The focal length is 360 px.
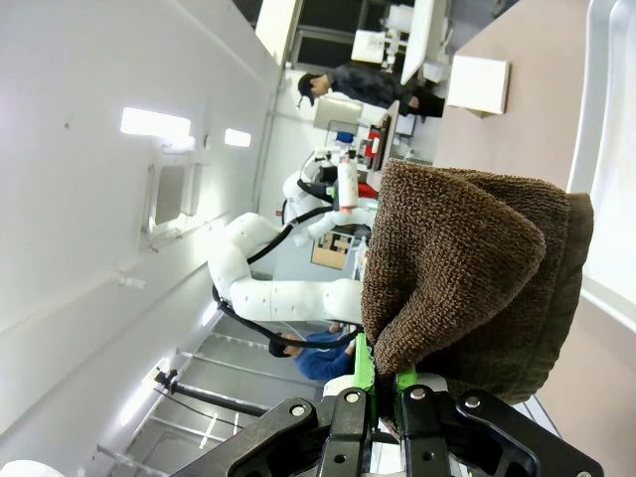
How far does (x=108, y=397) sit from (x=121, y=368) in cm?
30.3

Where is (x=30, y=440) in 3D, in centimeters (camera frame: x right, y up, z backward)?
(-181.1, -122.9, -156.7)

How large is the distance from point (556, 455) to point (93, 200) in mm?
2512

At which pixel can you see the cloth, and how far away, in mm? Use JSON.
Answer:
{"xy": [467, 287], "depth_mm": 96}

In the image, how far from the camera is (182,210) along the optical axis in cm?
345.8

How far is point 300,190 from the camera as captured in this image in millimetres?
1095

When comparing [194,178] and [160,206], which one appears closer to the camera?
[160,206]

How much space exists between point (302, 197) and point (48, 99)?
149.4 cm

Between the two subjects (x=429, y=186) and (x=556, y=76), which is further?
(x=556, y=76)

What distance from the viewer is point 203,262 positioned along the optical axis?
4379mm

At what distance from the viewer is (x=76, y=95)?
1.606 m

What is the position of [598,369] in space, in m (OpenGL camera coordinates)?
(0.267, -0.112, -0.249)

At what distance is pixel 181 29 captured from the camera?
244.6 centimetres

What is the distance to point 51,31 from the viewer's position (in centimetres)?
122.0

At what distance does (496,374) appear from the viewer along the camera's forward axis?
4.73 inches

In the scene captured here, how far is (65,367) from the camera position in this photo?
6.465ft

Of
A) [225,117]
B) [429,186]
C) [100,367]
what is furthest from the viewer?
[225,117]

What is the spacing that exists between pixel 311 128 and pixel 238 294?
532.1 cm
